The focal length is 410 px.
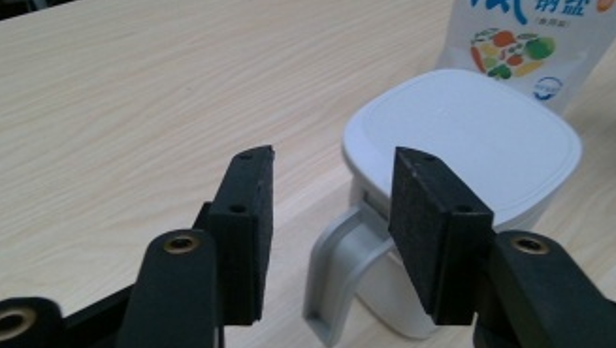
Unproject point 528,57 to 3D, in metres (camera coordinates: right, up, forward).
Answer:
(0.154, 0.082, 0.287)

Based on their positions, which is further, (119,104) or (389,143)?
(119,104)

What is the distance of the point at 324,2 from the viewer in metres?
0.480

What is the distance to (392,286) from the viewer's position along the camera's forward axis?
0.194 m

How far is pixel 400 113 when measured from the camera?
168mm

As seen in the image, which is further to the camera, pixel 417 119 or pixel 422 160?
pixel 417 119

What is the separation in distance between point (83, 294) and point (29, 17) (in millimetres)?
369

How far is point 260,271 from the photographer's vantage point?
0.086 metres

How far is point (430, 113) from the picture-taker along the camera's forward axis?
16.8 centimetres

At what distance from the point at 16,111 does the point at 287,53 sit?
0.244m

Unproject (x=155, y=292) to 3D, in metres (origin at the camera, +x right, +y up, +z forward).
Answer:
(-0.023, -0.018, 0.062)

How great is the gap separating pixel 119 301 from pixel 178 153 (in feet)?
0.826

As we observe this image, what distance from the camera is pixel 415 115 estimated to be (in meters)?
0.167

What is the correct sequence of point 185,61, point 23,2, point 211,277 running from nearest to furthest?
point 211,277, point 185,61, point 23,2

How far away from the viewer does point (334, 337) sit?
187 millimetres

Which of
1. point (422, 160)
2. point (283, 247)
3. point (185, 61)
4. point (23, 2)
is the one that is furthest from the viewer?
point (23, 2)

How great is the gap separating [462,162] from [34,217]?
0.886 feet

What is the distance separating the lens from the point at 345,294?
6.52 inches

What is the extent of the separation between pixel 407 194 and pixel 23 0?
2.021 meters

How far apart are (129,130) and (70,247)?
0.109 meters

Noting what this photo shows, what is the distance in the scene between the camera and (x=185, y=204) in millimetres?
280

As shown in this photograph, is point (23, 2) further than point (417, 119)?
Yes

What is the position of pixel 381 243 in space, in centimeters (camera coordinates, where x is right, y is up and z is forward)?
(2.8, -2.7, 15.6)
